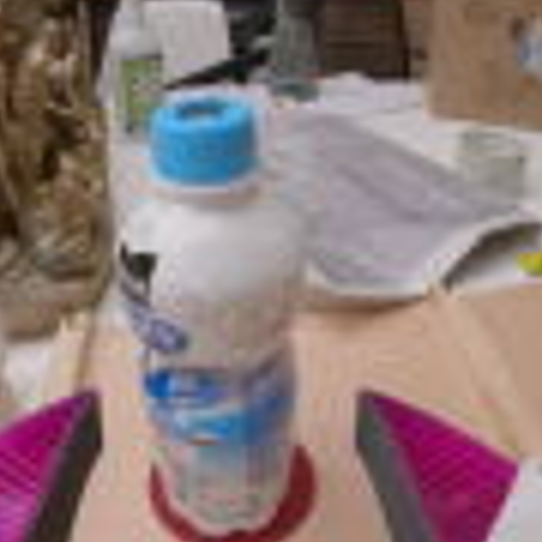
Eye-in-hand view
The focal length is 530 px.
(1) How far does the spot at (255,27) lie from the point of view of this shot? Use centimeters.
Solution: 178.5 centimeters
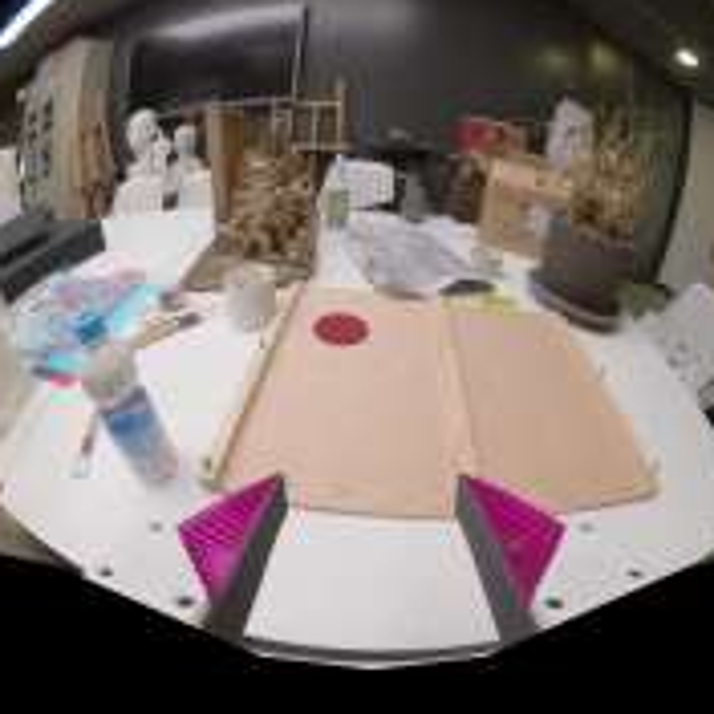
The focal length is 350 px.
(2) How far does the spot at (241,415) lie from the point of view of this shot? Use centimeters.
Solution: 40.7 centimeters
